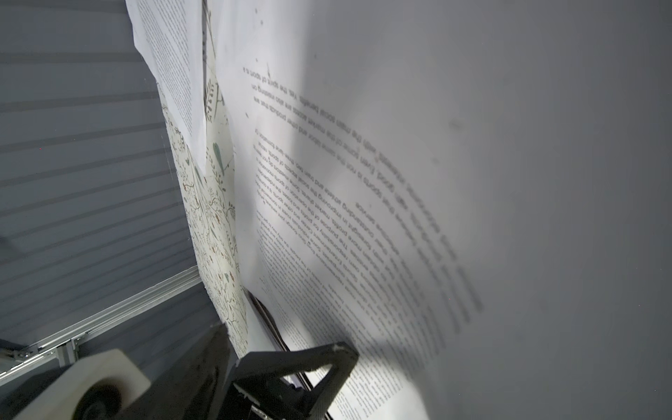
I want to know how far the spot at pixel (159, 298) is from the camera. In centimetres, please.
79.7 centimetres
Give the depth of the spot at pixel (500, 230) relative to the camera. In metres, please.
0.061 metres
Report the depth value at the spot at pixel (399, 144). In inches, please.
3.0 inches
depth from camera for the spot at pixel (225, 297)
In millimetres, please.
511 millimetres
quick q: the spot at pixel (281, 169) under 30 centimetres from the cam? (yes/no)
yes
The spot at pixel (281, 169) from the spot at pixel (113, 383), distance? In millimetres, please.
120 millimetres
